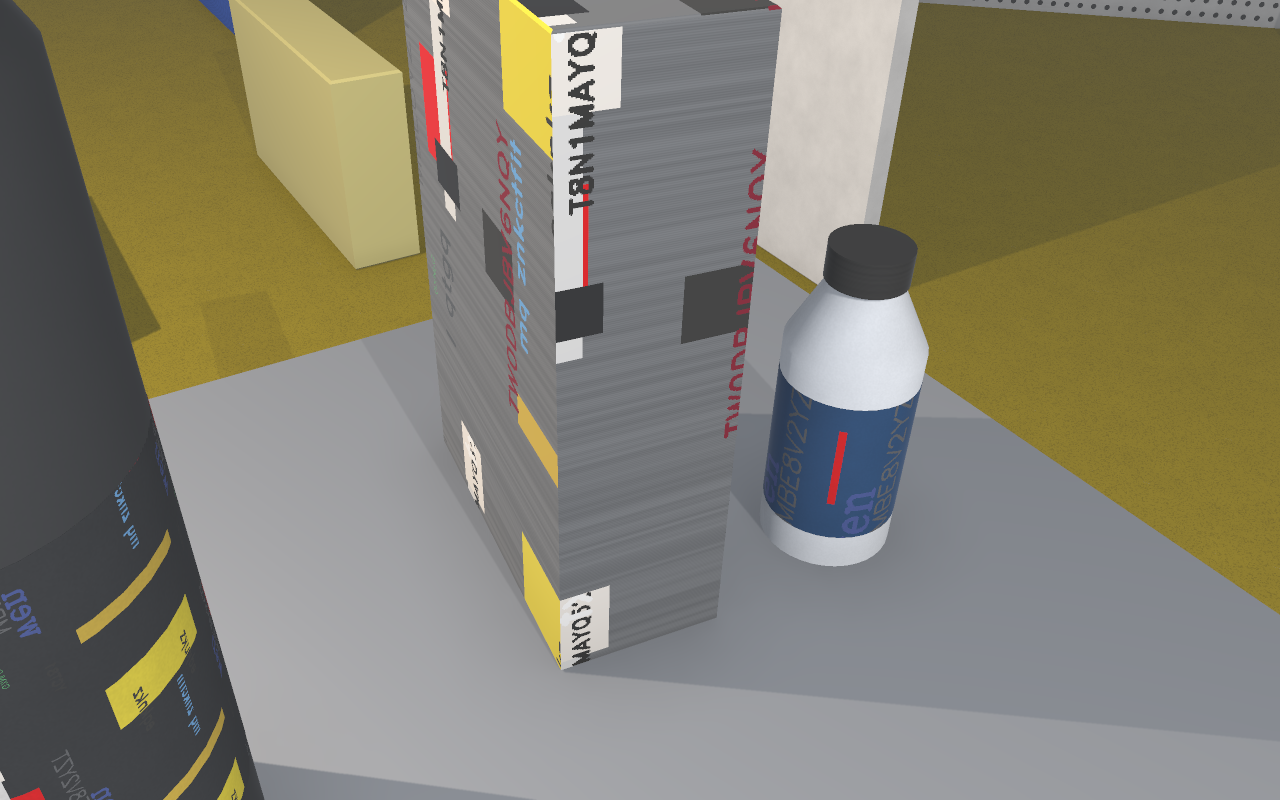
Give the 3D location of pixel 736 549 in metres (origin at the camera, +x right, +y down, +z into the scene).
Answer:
(0.038, 0.059, 0.422)

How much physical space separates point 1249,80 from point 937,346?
67.02 inches

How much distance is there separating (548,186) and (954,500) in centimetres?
25.7

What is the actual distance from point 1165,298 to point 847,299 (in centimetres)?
169.4

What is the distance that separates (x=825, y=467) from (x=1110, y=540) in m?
0.13

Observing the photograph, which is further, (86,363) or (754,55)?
(754,55)

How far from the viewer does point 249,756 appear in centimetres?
29.3

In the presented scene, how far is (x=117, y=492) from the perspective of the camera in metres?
0.21

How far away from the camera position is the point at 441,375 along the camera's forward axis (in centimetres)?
44.3

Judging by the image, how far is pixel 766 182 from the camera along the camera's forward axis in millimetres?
1862

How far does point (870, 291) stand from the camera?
0.36 metres

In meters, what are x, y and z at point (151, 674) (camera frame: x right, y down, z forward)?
(-0.104, 0.058, 0.229)

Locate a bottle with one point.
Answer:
(845,401)

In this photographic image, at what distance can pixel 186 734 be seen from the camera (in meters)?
0.25

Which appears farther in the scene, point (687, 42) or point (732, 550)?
point (732, 550)

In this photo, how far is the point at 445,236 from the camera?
0.38 metres

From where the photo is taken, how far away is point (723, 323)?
12.34 inches

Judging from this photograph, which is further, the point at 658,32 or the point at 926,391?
the point at 926,391
